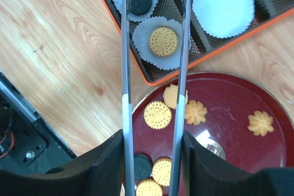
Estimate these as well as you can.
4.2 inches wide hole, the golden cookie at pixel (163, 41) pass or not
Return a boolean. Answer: true
